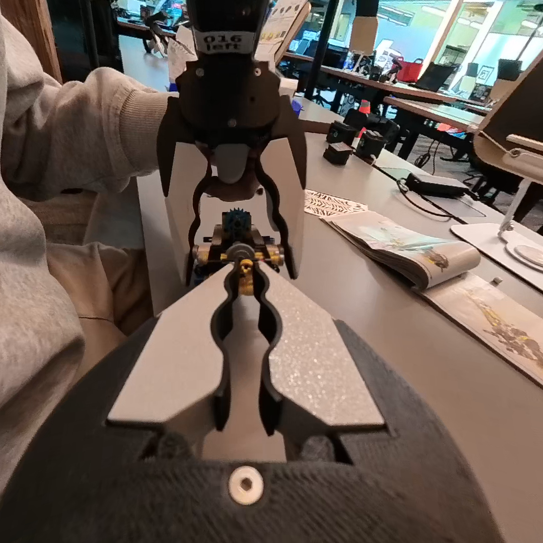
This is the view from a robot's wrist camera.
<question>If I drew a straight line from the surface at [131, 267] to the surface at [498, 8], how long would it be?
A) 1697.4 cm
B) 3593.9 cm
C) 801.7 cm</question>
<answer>C)</answer>
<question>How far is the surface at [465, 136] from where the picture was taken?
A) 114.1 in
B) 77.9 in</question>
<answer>B)</answer>
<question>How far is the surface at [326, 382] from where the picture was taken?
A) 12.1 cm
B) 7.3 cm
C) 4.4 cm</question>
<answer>B)</answer>
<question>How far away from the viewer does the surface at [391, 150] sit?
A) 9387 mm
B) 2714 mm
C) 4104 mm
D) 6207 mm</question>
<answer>B)</answer>
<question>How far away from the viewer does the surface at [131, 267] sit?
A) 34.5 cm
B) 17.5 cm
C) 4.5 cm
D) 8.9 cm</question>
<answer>A)</answer>
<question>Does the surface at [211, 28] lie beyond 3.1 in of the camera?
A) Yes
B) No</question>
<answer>A)</answer>
